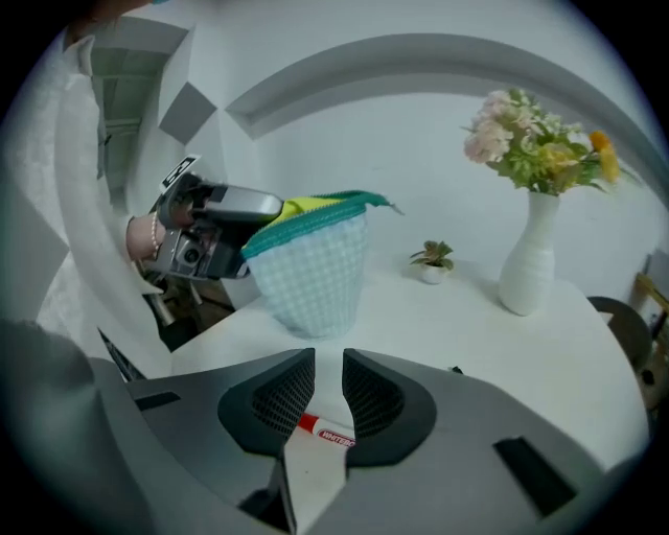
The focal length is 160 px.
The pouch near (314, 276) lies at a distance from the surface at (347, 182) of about 57.4 cm.
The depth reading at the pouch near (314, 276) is 13.6 cm.
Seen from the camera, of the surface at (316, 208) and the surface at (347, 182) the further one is the surface at (347, 182).
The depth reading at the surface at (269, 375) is 6.6 cm.
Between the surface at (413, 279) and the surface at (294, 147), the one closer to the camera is the surface at (413, 279).
